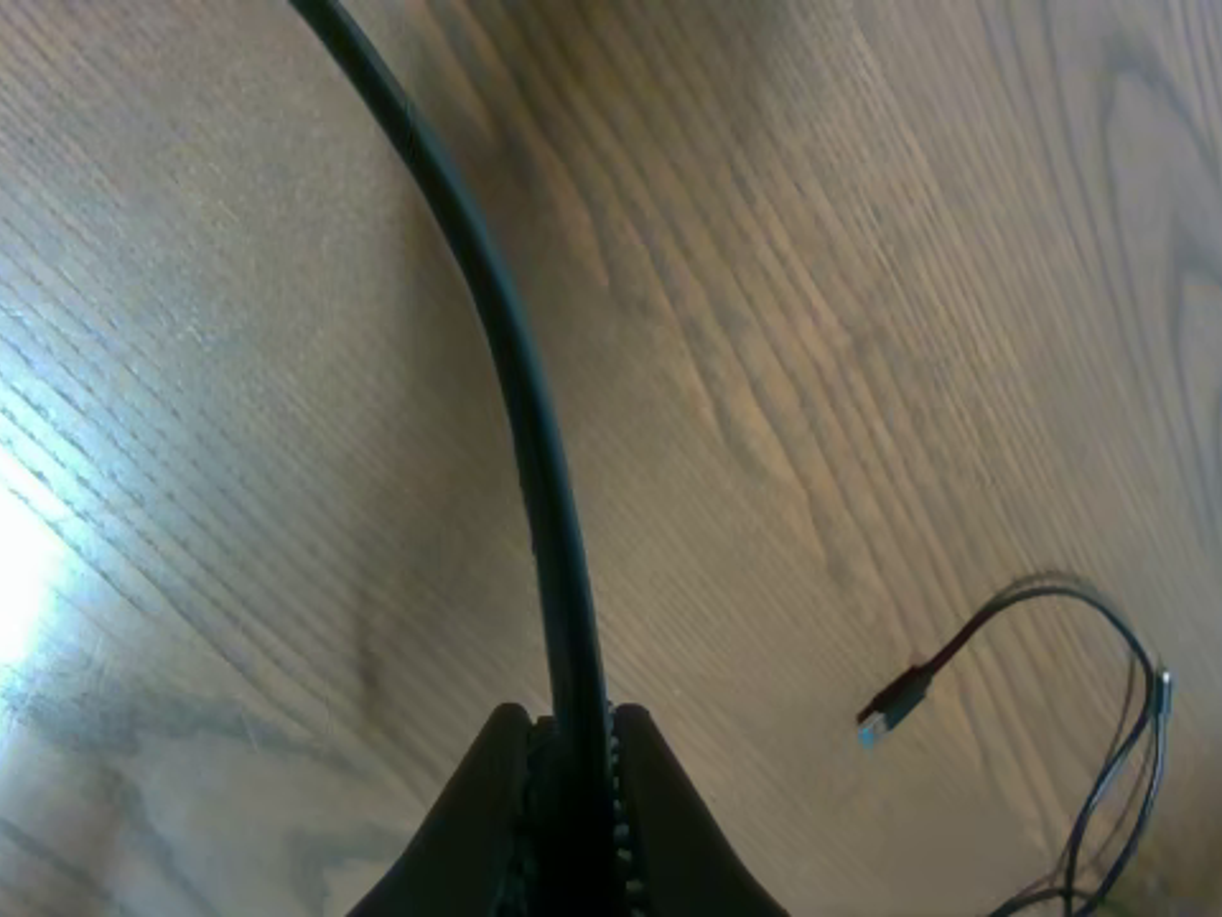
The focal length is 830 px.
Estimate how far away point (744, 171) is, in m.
0.30
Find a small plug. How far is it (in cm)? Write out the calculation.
Location: (899, 699)
Opposite edges: (860, 737), (926, 670)
Size in pixels = √((926 − 860)² + (737 − 670)²) = 94 px
Actual size ≈ 4.7 cm
Depth = focal length × actual size ÷ size in pixels = 830 × 4.7 ÷ 94 = 41.5 cm
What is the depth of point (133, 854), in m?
0.27
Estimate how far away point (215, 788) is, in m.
0.28
